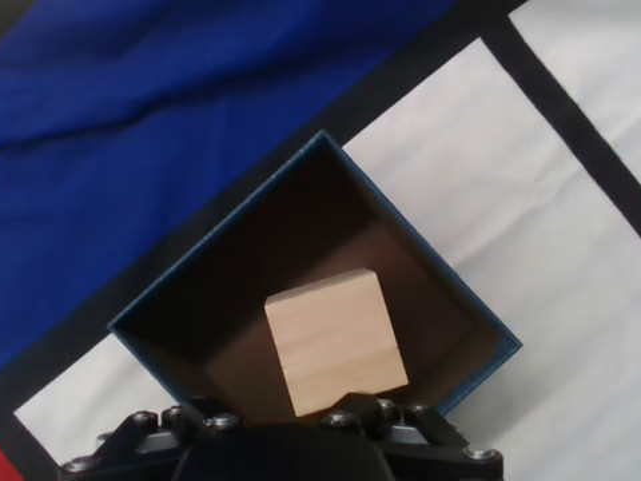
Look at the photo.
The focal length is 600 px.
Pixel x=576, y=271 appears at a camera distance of 15 in.
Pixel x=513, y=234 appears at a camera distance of 15 in.
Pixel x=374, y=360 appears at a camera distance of 12 in.
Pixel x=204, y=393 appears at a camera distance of 13 in.
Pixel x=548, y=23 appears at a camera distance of 15 in.
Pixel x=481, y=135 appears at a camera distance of 15 in.
